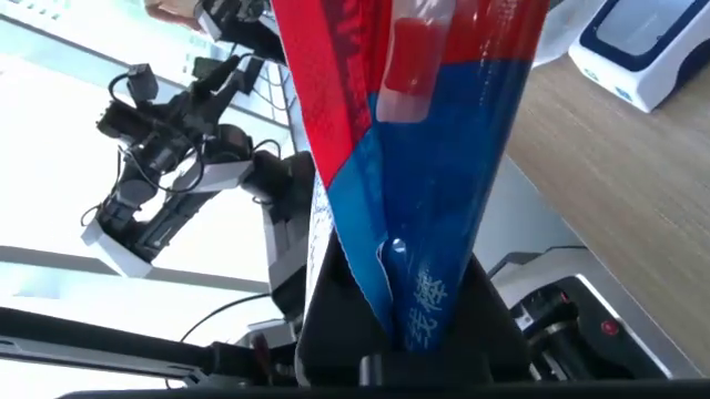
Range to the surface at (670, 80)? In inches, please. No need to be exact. 13 in.
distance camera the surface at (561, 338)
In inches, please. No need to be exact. 35 in.
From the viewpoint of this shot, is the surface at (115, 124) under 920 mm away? Yes.
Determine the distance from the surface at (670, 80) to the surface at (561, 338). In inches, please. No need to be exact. 31 in.
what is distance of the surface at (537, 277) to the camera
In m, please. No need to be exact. 0.99 m.
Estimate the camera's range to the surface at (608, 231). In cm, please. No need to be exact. 35 cm.
